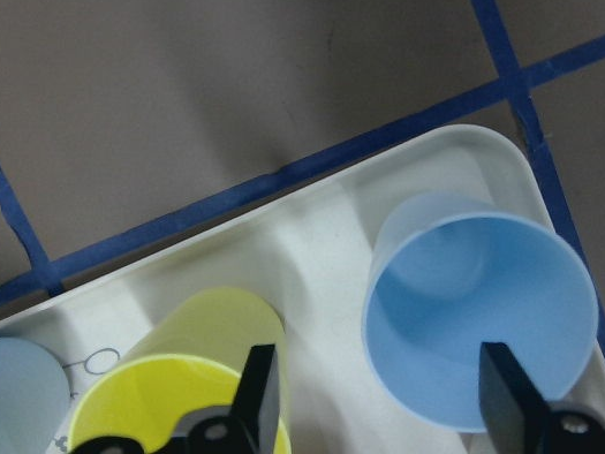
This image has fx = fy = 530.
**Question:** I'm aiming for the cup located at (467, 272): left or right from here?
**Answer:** Right

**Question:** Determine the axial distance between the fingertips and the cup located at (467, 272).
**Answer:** 9.7 centimetres

